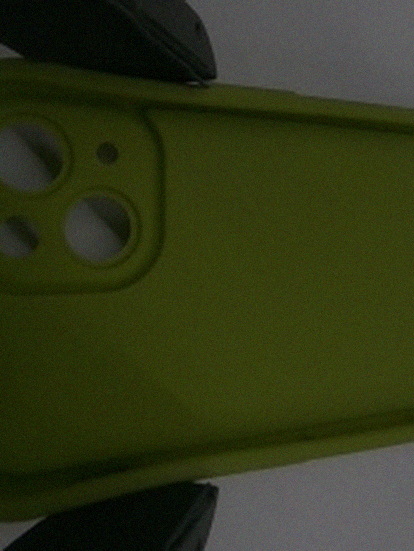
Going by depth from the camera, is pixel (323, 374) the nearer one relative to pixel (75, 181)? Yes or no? No
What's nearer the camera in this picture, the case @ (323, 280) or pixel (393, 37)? The case @ (323, 280)
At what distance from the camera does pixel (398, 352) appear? About 11.7 cm
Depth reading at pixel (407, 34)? About 13.7 cm
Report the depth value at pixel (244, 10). About 12.1 cm
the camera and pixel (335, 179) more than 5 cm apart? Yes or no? Yes
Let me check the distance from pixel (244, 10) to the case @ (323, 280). About 6.8 cm
